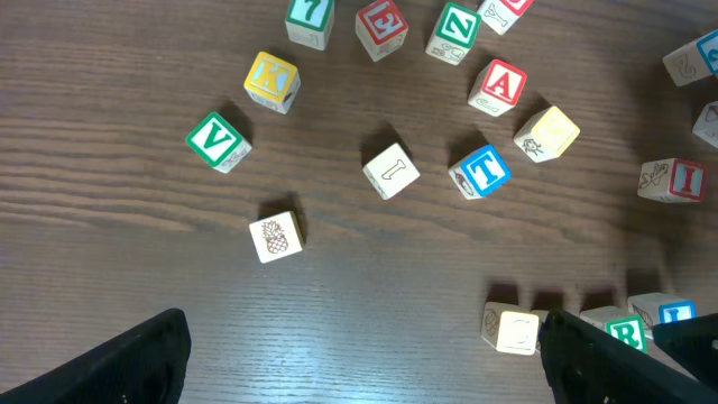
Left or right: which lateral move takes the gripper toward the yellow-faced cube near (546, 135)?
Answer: right
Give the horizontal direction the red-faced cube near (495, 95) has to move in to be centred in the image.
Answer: left
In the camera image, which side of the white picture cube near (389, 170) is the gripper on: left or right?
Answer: left
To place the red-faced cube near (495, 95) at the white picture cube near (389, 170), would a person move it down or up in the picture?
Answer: down
